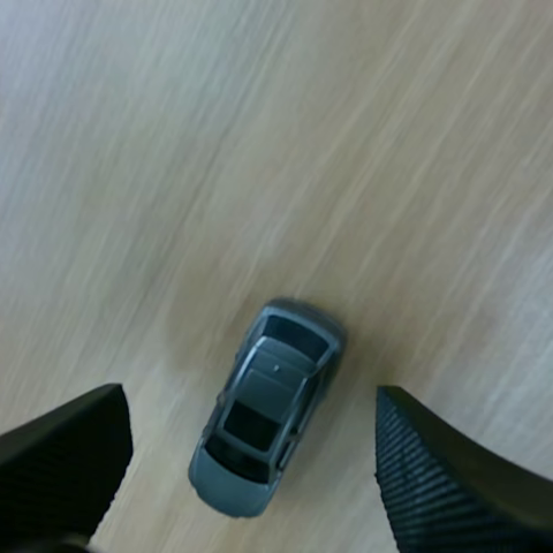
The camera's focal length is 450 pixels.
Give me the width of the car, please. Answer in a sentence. The car measures 2.5 cm across.
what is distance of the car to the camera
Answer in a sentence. The picture puts the car at a depth of 11.8 cm.
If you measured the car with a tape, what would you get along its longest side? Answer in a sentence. The object referred to as the car is roughly 6.8 cm long.
